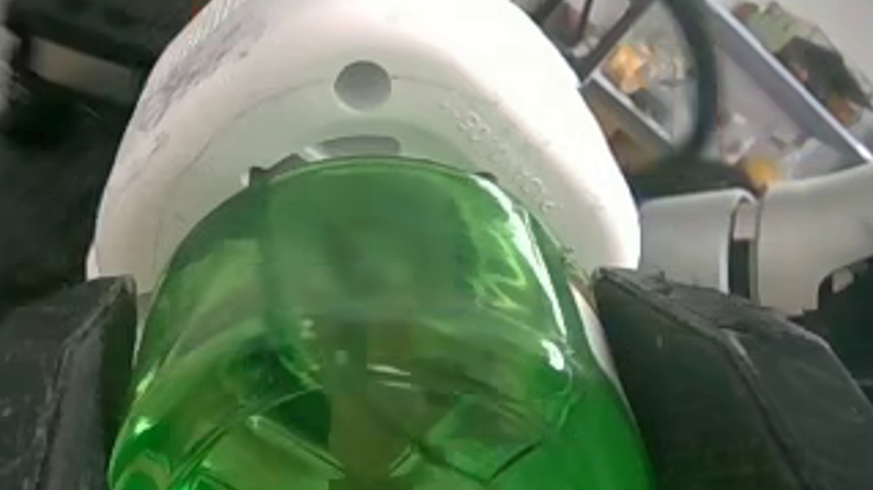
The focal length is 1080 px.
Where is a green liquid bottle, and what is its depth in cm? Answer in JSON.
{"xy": [362, 439], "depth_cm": 8.2}
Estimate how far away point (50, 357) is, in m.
0.082
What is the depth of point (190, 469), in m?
0.084
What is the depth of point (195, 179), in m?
0.109
